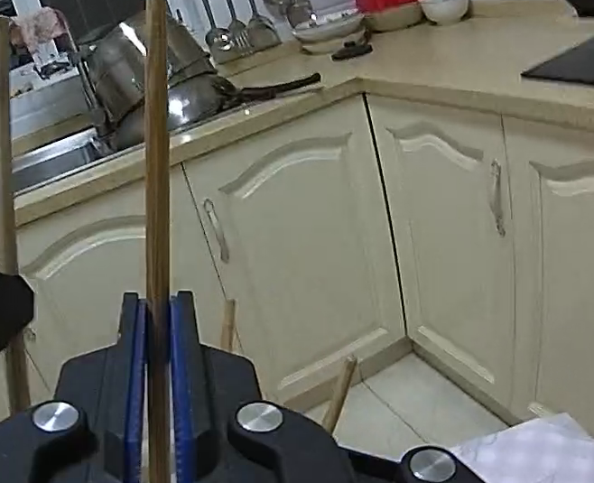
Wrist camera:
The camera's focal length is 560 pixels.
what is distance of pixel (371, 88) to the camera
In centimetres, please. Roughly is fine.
115 centimetres

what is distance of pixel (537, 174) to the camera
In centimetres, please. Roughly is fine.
84 centimetres

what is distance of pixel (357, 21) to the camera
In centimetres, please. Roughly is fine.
152 centimetres

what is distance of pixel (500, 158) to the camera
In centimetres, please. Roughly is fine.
90 centimetres

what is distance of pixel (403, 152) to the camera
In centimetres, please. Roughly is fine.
115 centimetres

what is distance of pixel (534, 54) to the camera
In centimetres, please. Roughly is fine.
96 centimetres

